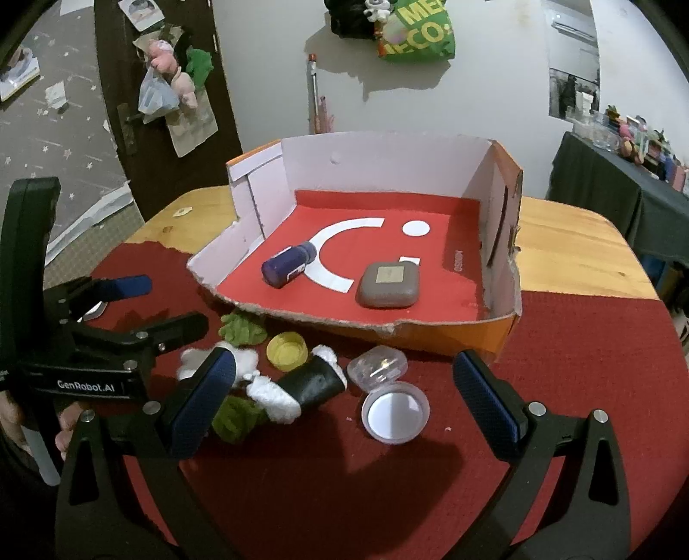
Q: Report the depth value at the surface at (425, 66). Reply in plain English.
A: In this image, the depth of the surface at (425, 66) is roughly 87.5 centimeters.
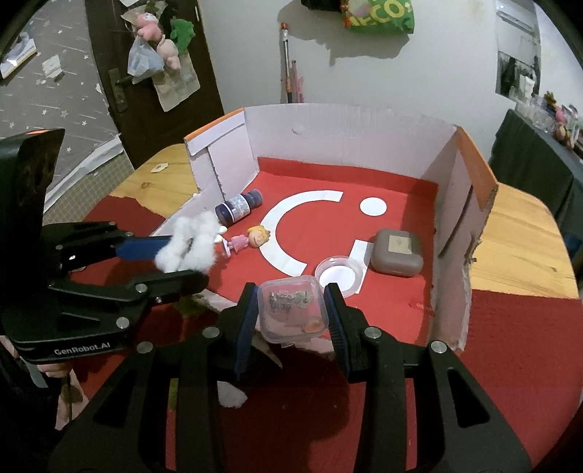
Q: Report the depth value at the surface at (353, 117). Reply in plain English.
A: In this image, the depth of the surface at (353, 117) is roughly 22.7 centimeters.
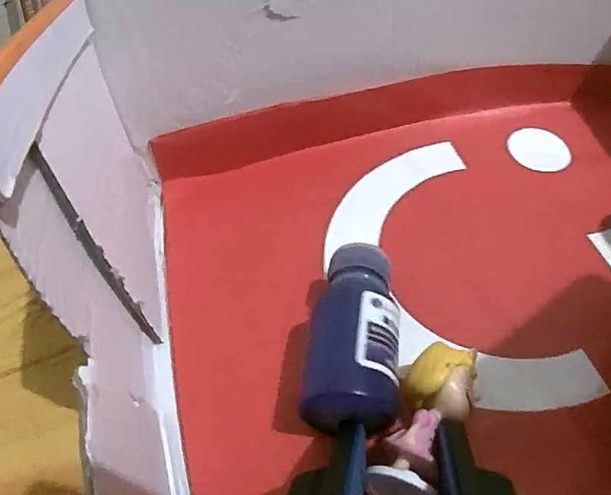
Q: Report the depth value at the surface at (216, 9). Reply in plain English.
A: In this image, the depth of the surface at (216, 9) is roughly 16.5 centimeters.
